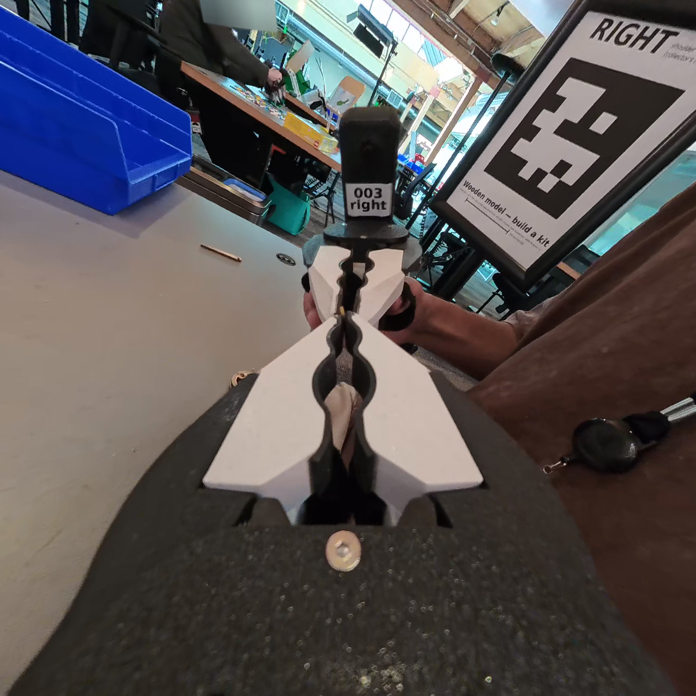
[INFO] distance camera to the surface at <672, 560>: 0.150 meters
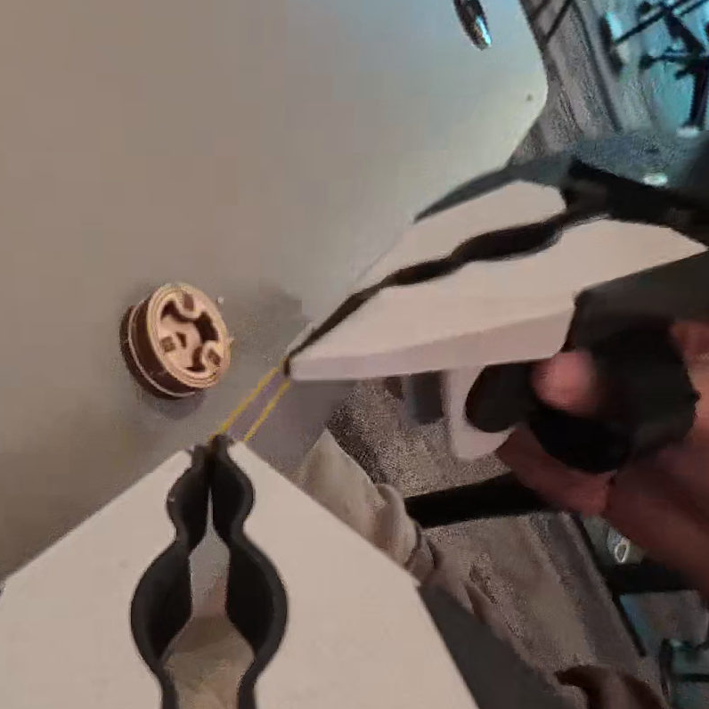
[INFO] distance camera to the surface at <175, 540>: 0.099 meters
